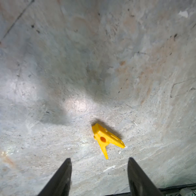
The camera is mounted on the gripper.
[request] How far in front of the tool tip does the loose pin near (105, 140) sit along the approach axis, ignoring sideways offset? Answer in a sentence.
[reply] The along-axis distance from the fingertips to the loose pin near (105, 140) works out to 37 mm.
